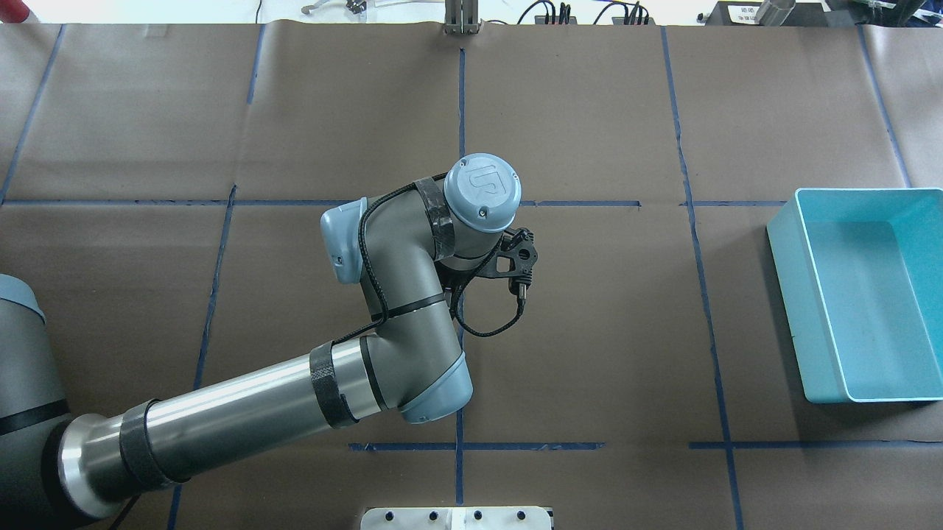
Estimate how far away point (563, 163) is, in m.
0.930
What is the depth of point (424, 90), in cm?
98.1
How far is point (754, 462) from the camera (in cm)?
75.4
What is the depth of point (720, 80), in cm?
99.5
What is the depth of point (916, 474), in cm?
75.4
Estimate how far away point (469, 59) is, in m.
1.016
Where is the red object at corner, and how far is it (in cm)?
(11, 11), 114.1 cm
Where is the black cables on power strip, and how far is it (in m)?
(640, 16), 1.129 m
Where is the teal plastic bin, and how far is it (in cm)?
(860, 270), 85.3 cm
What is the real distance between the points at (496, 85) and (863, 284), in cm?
71.9
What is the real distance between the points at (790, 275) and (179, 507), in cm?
97.2
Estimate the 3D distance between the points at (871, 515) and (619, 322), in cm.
43.4
